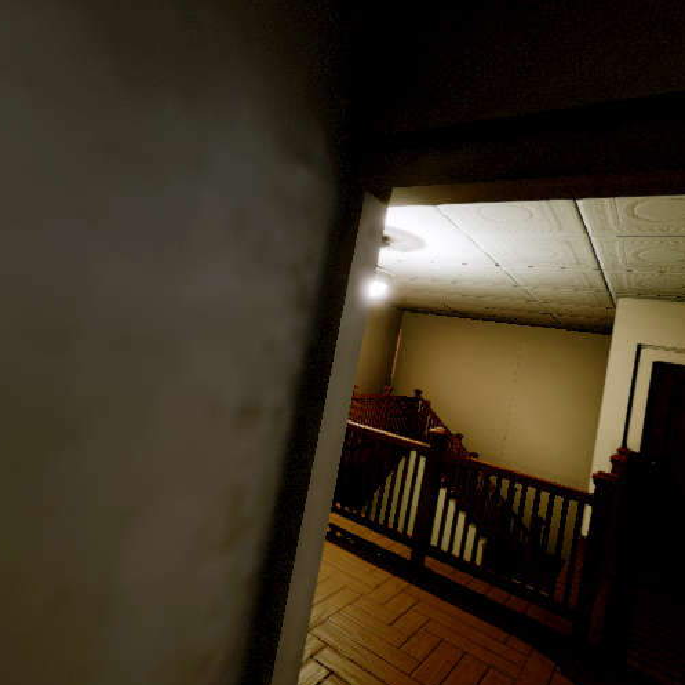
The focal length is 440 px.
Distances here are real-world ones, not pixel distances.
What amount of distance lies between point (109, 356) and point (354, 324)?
2.57 ft

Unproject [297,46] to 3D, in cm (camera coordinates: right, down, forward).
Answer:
(-13, -84, 123)

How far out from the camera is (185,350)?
3.60 feet

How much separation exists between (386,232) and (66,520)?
3819 mm

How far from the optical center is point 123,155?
3.00ft

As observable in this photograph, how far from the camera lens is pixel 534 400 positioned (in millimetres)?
8790

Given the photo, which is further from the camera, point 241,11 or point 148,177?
point 241,11

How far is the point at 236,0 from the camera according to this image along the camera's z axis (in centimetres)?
106

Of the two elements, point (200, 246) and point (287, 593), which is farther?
point (287, 593)

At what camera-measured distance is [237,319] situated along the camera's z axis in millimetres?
1208

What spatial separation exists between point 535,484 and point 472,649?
1112mm

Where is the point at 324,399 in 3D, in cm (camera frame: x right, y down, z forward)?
(-6, 18, 145)

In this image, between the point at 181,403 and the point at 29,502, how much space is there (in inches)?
13.5

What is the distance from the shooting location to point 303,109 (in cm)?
129

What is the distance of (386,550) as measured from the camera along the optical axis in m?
3.72

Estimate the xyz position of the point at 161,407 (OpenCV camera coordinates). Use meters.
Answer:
(-0.43, 0.15, 1.07)

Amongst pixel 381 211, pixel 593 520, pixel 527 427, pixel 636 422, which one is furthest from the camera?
pixel 527 427

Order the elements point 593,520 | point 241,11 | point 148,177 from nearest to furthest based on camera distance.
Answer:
point 148,177 → point 241,11 → point 593,520

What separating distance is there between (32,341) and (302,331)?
732 mm

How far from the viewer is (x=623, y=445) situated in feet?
16.1

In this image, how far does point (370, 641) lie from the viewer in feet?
8.25

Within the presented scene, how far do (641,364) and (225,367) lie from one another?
523 centimetres
